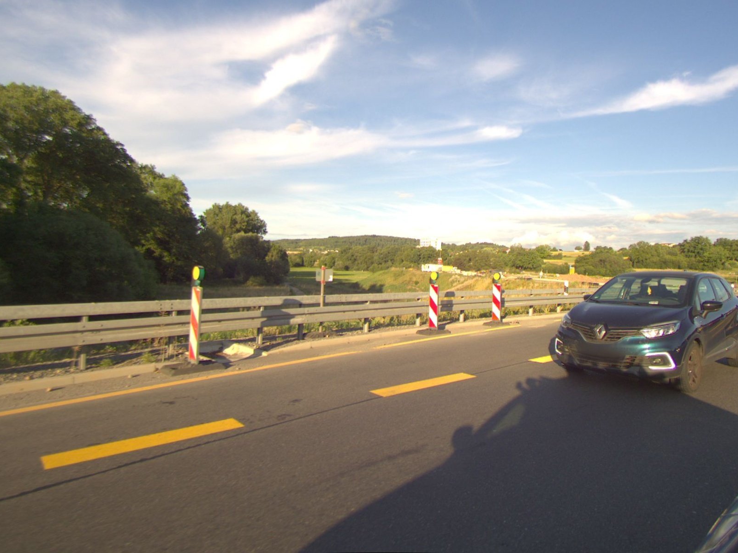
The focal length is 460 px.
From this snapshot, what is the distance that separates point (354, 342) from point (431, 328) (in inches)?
95.5

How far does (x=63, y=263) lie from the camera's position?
2145 inches

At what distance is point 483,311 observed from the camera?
16548 mm

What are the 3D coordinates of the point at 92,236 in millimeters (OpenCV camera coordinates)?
(-32098, -4472, 54466)

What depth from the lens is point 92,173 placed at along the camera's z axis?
8115 cm

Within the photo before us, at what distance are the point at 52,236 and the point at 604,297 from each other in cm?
5874

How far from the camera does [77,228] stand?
5247 cm

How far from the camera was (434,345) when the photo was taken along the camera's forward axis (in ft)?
30.0

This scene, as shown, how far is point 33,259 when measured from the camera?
173ft

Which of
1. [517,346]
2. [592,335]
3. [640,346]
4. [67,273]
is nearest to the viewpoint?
[640,346]

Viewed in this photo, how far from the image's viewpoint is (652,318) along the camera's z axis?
230 inches

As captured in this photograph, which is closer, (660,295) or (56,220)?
(660,295)

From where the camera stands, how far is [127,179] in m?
78.9

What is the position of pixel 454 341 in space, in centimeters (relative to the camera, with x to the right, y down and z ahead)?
(185, 134, 978)

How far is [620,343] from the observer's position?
5932 mm

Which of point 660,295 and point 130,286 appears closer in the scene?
point 660,295

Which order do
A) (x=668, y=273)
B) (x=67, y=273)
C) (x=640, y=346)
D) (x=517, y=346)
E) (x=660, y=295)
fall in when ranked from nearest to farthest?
(x=640, y=346) → (x=668, y=273) → (x=660, y=295) → (x=517, y=346) → (x=67, y=273)

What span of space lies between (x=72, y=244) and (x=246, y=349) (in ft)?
181

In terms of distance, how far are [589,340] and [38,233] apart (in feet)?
193

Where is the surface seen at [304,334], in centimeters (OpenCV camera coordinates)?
(-137, 120, 986)

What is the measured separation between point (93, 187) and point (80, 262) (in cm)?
2751

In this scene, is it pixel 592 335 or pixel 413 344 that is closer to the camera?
pixel 592 335

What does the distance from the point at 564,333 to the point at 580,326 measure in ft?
0.97
